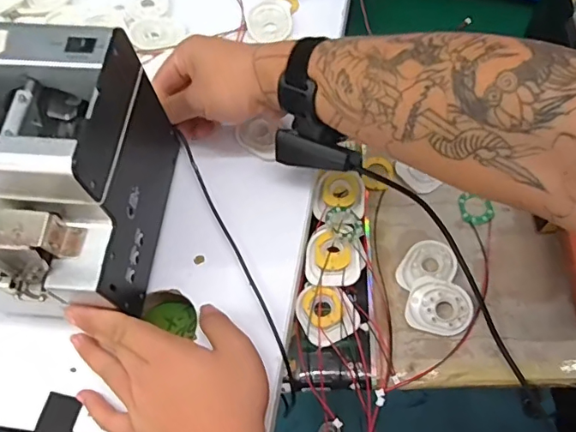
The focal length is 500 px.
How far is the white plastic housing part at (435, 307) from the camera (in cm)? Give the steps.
Edge pixels: (405, 307), (474, 307)
Real size ≈ 6.3 cm
Apparent size = 474 − 405 = 69 px
Distance from the camera = focal length × real size ÷ apparent size = 500 × 6.3 ÷ 69 = 45.7 cm
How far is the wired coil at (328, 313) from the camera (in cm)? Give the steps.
Edge pixels: (308, 285), (338, 341)
Real size ≈ 5.7 cm
Apparent size = √((338 − 308)² + (341 − 285)²) = 64 px
Distance from the camera = focal length × real size ÷ apparent size = 500 × 5.7 ÷ 64 = 44.5 cm
